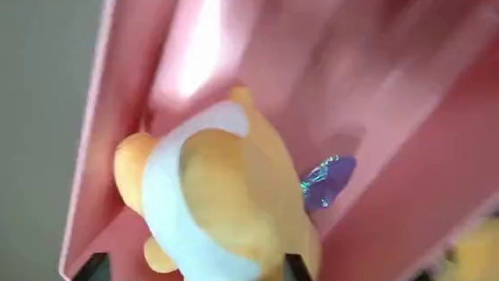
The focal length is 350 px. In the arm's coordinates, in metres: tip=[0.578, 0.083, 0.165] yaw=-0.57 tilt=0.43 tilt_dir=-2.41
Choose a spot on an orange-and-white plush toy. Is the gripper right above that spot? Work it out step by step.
Orange-and-white plush toy: at (224, 208)
Spot straight below the gripper: (204, 237)
Offset right in the picture ≈ 0.009 m
Offset up in the picture ≈ 0.013 m
Picture right, in the arm's axes = (cos(yaw), sin(yaw)) = (cos(-0.57), sin(-0.57)) = (0.842, -0.540)
Picture up, in the arm's axes = (-sin(yaw), cos(yaw)) = (0.540, 0.842)
Move = offset right * picture right + offset up * picture up = 0.009 * (0.842, -0.540) + 0.013 * (0.540, 0.842) = (0.015, 0.006) m
Goal = tip + move = (0.578, 0.083) + (0.015, 0.006) = (0.593, 0.089) m
Distance to move = sqrt(0.015^2 + 0.006^2) = 0.016 m
Lined up (within 0.02 m)? 0.016 < 0.02, so yes
